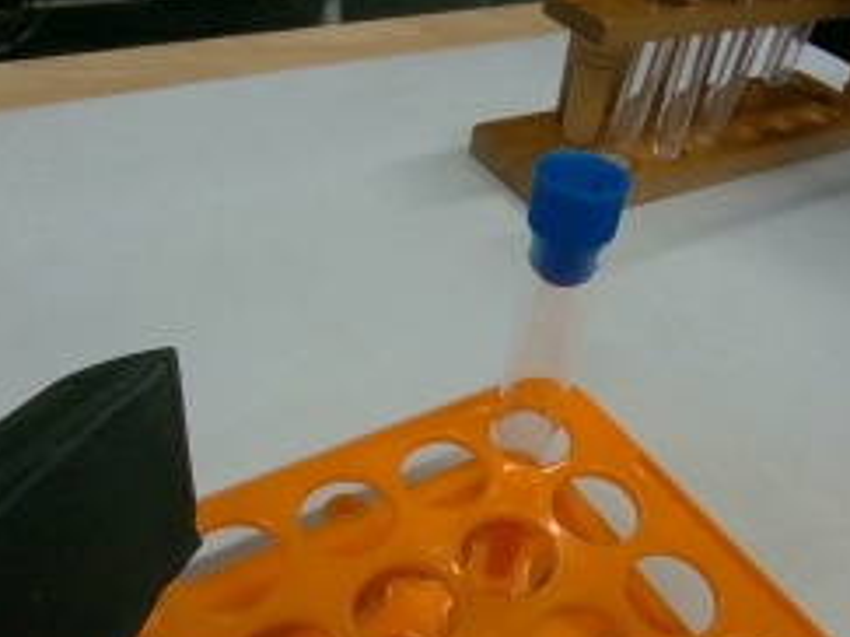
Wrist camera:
To put the wooden rack near (x=802, y=120) where the blue cap near (x=578, y=187) is, should it go right or left in the photo? left
Which way, closer to the camera or farther from it, must the blue cap near (x=578, y=187) be carried to arrive at the wooden rack near (x=802, y=120)? farther
In the robot's view, is the blue cap near (x=578, y=187) narrower than 0.04 metres? Return a boolean. true
